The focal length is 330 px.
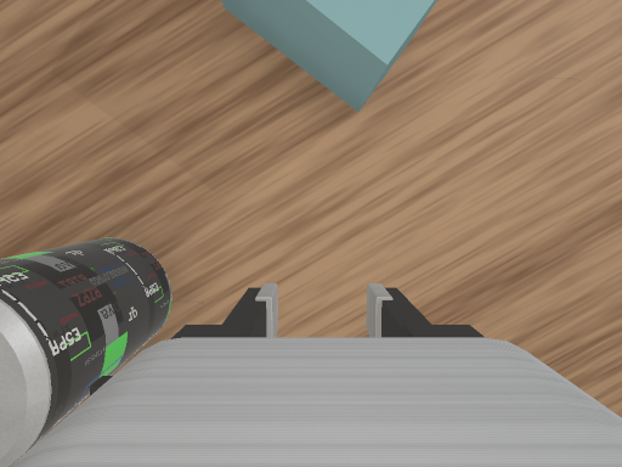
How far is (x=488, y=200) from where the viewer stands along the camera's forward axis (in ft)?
0.698

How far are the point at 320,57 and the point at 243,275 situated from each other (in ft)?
0.447

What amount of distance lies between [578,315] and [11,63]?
397mm

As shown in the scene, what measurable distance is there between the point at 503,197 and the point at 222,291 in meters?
0.193

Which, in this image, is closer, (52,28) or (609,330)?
(52,28)

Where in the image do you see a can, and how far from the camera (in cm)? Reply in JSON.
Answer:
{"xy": [71, 328], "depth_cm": 12.6}

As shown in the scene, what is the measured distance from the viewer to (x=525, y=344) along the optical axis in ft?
0.735

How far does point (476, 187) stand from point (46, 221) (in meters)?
0.278

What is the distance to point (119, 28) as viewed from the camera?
199 mm

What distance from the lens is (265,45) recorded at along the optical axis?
0.659 feet

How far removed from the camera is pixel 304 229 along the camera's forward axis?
214mm

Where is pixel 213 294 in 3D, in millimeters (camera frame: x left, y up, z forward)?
(65, -41, 218)

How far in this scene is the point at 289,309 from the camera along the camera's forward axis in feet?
0.720

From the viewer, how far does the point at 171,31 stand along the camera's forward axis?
199 mm

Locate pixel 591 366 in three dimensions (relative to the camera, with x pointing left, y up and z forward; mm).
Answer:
(-193, -92, 226)

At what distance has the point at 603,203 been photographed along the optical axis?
21.4cm
